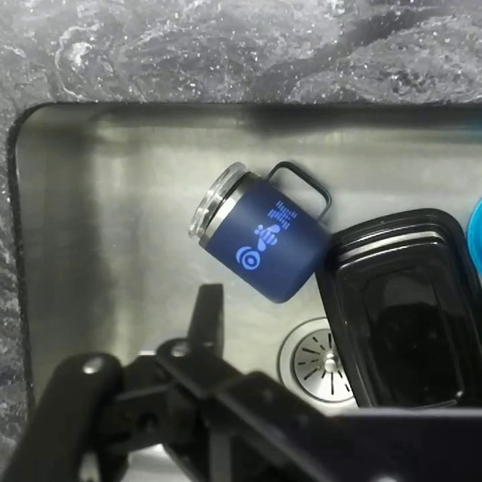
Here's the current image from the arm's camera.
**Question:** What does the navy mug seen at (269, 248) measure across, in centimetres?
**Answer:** Around 12.1 centimetres, I'd say.

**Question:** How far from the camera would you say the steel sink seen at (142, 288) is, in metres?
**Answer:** Close to 0.557 metres.

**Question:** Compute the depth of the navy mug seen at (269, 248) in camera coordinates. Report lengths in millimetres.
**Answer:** Roughly 435 millimetres.

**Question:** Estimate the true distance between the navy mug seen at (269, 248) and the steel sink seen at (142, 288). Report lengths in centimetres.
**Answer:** Close to 19.4 centimetres.

